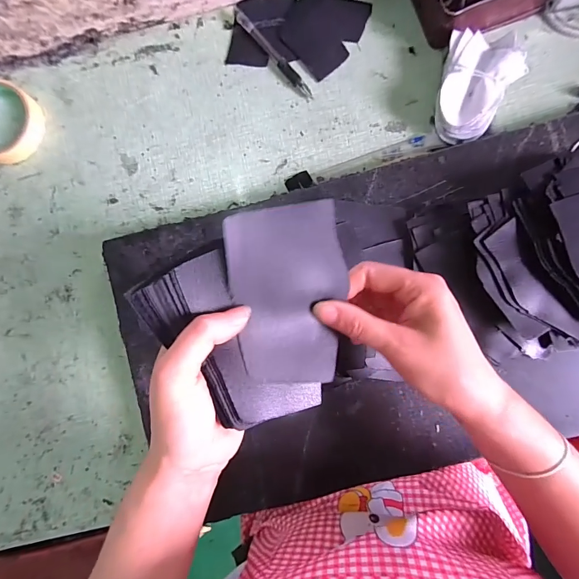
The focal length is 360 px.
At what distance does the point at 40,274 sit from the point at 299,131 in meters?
0.328

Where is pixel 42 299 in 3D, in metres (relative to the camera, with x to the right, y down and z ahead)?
(-0.272, 0.011, 0.391)

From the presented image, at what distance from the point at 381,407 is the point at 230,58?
40.9 cm

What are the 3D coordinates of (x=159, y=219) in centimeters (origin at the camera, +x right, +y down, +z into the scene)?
(-14.3, -7.7, 39.0)

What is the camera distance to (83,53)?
0.411 meters

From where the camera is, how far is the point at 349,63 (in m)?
0.391

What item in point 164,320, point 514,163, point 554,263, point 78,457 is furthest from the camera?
point 78,457

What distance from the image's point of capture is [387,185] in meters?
0.355

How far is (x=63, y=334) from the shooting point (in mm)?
388

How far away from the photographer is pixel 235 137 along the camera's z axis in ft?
1.288

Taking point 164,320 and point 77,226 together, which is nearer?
point 164,320

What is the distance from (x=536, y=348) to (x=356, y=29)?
1.240 ft

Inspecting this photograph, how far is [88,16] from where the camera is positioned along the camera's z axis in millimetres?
379

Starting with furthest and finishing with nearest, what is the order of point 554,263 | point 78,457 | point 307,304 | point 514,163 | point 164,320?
point 78,457
point 514,163
point 554,263
point 307,304
point 164,320

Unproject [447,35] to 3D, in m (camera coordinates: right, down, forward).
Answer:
(0.161, -0.258, 0.361)

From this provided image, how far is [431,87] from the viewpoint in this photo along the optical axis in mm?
380

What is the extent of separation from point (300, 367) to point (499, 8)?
0.412 meters

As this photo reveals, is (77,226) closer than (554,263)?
No

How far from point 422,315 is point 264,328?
0.100 meters

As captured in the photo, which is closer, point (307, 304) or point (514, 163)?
point (307, 304)

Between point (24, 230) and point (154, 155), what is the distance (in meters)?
0.170

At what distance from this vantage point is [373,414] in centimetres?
34.7

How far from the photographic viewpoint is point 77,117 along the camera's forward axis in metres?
0.404
